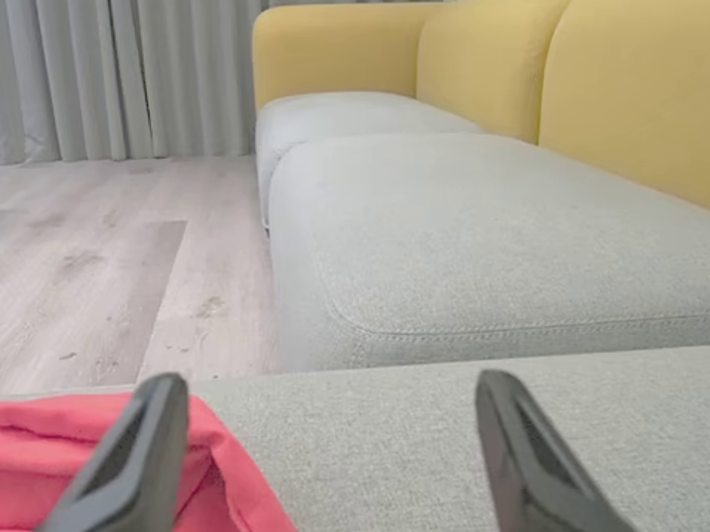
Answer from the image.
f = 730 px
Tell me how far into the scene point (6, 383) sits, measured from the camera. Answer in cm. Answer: 126.3 centimeters.
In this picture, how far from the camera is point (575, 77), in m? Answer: 1.507 meters.
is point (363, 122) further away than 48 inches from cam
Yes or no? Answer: Yes.
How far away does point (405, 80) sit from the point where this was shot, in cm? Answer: 280.8 centimeters.
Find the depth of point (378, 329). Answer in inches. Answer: 25.1 inches.
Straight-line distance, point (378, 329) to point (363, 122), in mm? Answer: 1272 millimeters.
